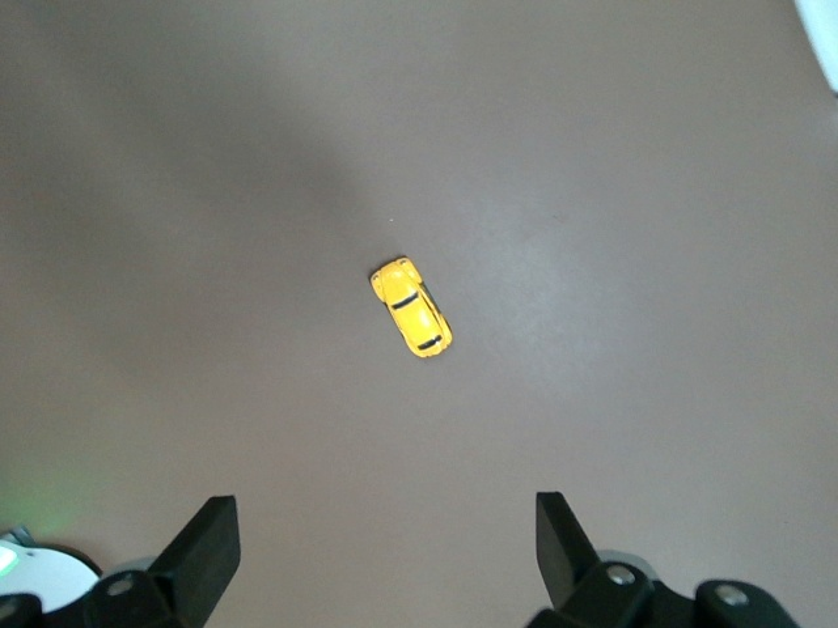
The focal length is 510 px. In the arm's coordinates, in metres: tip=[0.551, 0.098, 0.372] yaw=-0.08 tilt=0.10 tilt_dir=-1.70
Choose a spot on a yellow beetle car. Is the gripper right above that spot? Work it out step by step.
Yellow beetle car: pixel (397, 281)
Spot straight below the gripper: (409, 303)
Error right in the picture: about -0.011 m
Error up in the picture: about 0.021 m
Picture right, in the arm's axes = (cos(yaw), sin(yaw)) = (cos(-0.08), sin(-0.08)) = (0.997, -0.080)
Picture up, in the arm's axes = (-sin(yaw), cos(yaw)) = (0.080, 0.997)
Move = error right * picture right + error up * picture up = -0.011 * (0.997, -0.080) + 0.021 * (0.080, 0.997) = (-0.009, 0.022) m
New position = tip + move = (0.551, 0.098) + (-0.009, 0.022) = (0.542, 0.120) m
Length of the move = sqrt((-0.009)^2 + 0.022^2) = 0.024 m
Lined up (within 0.02 m)? 0.024 >= 0.02, so no
